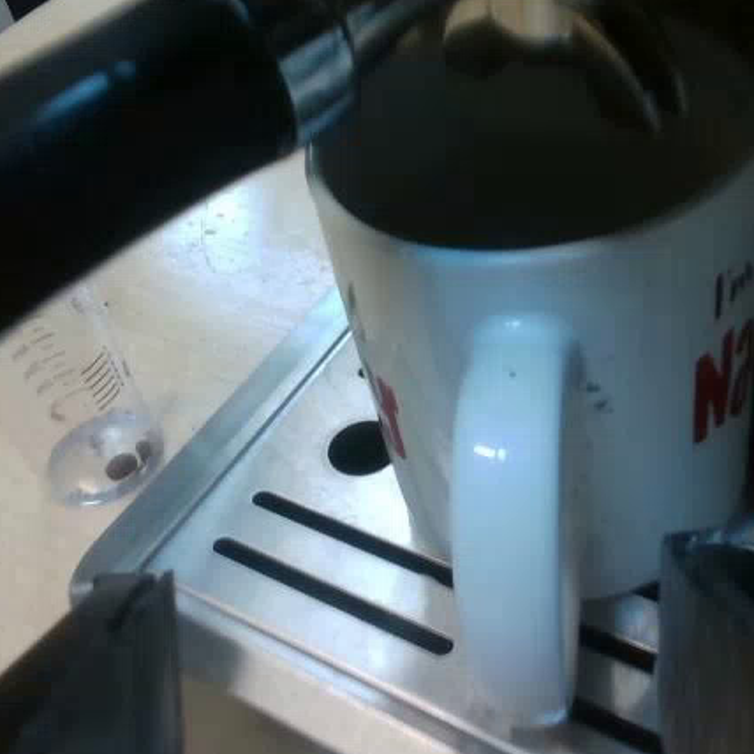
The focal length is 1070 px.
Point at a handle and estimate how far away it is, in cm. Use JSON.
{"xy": [517, 552], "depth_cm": 15.4}
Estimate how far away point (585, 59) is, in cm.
16.5
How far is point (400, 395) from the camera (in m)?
0.198
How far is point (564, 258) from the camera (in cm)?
15.9
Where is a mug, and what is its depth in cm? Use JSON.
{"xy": [548, 265], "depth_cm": 16.0}
